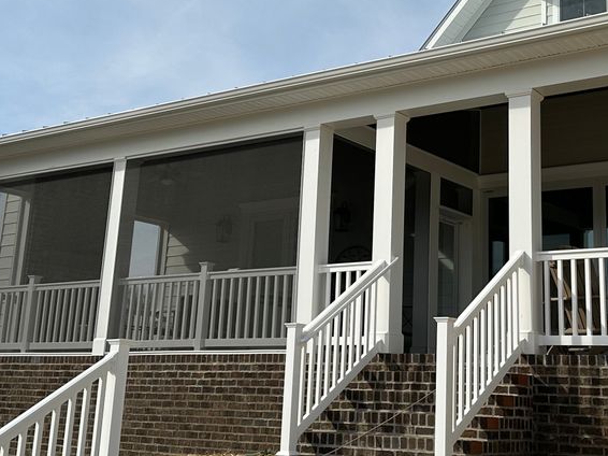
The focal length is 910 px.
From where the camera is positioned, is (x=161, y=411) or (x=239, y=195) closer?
(x=161, y=411)

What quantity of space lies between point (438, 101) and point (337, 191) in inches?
115

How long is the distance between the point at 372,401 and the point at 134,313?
4159mm

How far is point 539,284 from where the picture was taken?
309 inches

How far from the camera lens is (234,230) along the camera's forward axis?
43.1 feet

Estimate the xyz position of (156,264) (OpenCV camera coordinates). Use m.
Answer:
(-1.92, 0.45, 12.21)

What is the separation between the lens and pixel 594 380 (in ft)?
23.2

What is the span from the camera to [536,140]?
27.0 feet

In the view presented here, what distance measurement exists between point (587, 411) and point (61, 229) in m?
8.66

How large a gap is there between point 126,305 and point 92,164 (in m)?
1.88

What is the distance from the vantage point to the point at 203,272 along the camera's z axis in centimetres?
1060

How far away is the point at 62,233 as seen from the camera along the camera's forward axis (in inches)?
530

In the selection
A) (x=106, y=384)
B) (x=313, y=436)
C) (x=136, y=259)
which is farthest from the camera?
(x=136, y=259)

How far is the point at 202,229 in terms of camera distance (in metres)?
13.4

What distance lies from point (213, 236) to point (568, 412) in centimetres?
717

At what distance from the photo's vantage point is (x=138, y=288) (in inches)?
440

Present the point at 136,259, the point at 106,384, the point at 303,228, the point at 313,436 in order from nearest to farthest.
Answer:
1. the point at 106,384
2. the point at 313,436
3. the point at 303,228
4. the point at 136,259

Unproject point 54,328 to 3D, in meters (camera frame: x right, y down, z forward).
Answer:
(-3.16, 1.25, 12.05)

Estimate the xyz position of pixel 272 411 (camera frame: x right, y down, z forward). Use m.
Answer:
(-0.30, 1.78, 9.16)

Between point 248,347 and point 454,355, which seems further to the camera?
point 248,347

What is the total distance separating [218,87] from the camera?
33.2 feet

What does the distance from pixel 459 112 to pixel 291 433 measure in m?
5.59
